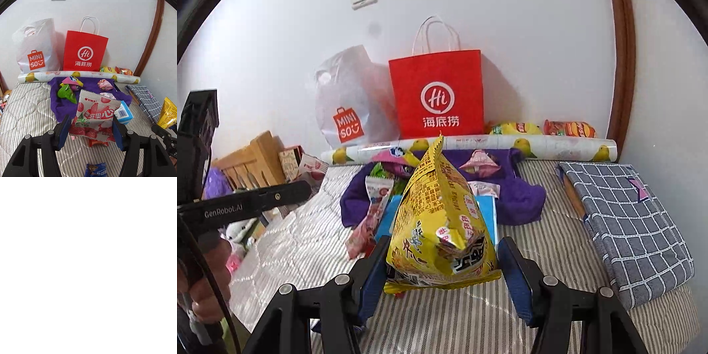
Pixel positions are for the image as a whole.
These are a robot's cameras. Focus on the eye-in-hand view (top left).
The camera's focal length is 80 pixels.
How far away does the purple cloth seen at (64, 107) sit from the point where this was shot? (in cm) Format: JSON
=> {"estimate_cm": 26}
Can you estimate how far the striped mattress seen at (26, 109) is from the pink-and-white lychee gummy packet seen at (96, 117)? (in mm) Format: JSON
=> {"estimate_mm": 302}
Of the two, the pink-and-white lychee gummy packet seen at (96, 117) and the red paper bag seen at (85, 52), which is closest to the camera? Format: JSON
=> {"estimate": "pink-and-white lychee gummy packet"}
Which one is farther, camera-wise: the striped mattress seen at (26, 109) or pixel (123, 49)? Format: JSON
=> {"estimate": "pixel (123, 49)"}
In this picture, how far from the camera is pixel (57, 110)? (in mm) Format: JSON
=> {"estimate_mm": 251}
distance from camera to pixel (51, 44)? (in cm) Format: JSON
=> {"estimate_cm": 33}
